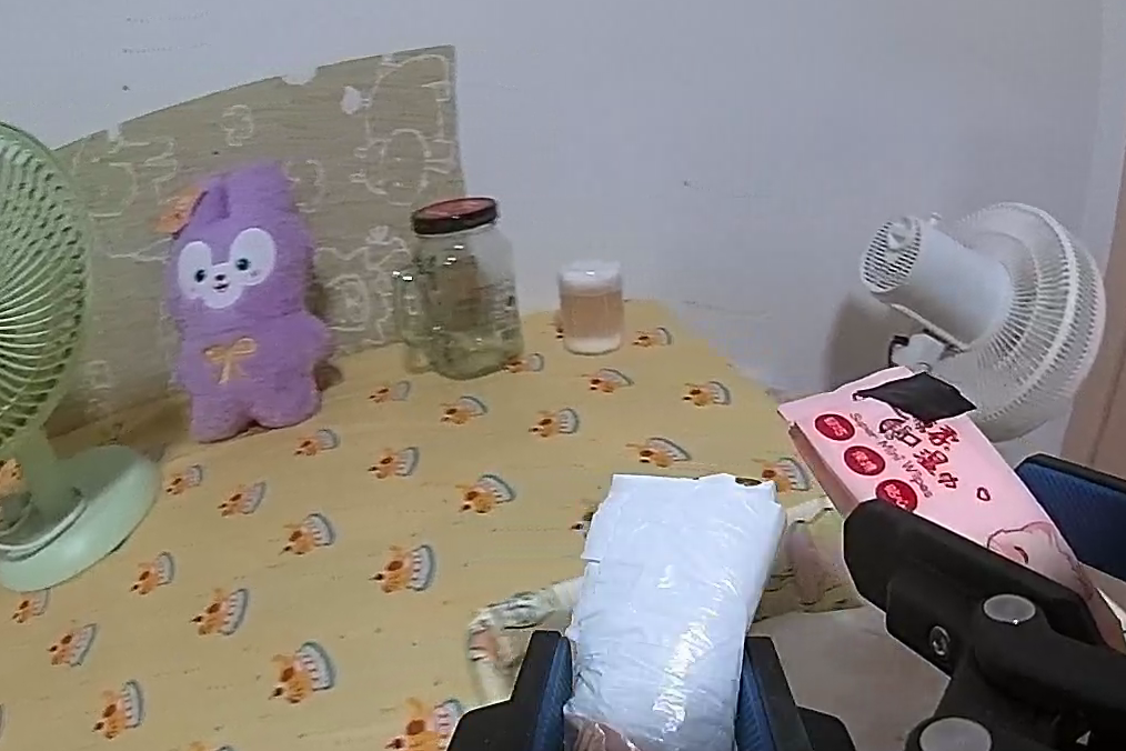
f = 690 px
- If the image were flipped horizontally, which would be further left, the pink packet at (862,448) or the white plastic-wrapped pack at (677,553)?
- The pink packet.
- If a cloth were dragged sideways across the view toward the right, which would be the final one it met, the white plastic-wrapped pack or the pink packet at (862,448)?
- The pink packet.
